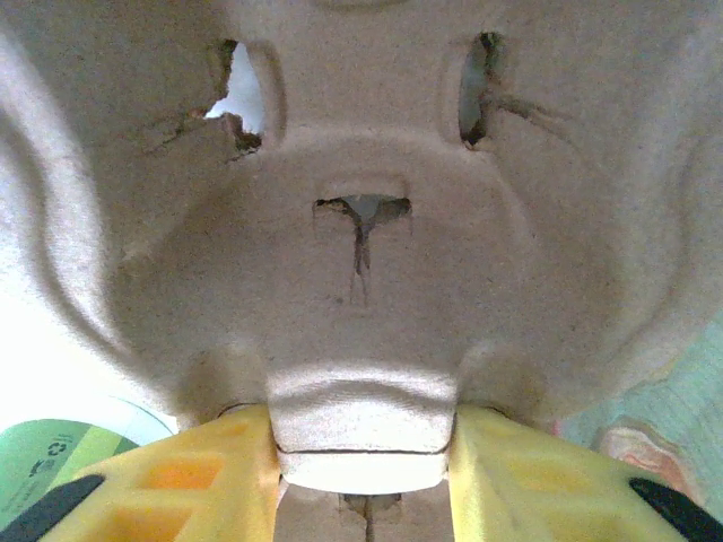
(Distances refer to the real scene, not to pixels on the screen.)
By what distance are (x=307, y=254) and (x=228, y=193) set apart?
2.0 cm

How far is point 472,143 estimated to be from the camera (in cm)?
9.5

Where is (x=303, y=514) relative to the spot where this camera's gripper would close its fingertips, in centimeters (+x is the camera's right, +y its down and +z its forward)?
(-1.5, 2.8, 1.7)

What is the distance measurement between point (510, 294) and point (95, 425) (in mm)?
150

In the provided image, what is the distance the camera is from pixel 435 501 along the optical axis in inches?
4.33

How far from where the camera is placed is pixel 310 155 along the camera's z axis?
0.094m

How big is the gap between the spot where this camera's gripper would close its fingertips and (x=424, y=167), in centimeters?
5.7

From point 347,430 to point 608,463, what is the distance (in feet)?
0.141

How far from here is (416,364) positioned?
0.080 metres

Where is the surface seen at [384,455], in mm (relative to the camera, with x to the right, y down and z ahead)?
(5, 36, 86)

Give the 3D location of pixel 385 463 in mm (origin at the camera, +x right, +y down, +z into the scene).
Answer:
(5, 38, 87)

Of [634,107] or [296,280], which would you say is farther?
[296,280]

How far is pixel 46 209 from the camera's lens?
63mm

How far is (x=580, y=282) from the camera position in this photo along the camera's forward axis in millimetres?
78

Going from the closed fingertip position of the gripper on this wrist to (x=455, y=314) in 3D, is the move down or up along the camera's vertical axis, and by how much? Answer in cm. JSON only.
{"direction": "up", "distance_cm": 2.5}

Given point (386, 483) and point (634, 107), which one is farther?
point (386, 483)

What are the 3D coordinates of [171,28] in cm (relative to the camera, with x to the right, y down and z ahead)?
(-2.9, -3.8, 6.8)

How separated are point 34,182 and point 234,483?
0.050 m

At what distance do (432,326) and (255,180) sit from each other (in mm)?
47

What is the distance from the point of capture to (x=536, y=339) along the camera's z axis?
0.081m

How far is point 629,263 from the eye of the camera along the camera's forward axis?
0.229 feet

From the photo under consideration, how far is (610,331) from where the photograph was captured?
0.075 m

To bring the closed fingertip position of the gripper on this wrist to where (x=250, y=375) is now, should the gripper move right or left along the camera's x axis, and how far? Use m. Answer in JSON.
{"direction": "left", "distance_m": 0.022}

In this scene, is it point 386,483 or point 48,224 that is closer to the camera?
point 48,224

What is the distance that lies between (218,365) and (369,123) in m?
0.057
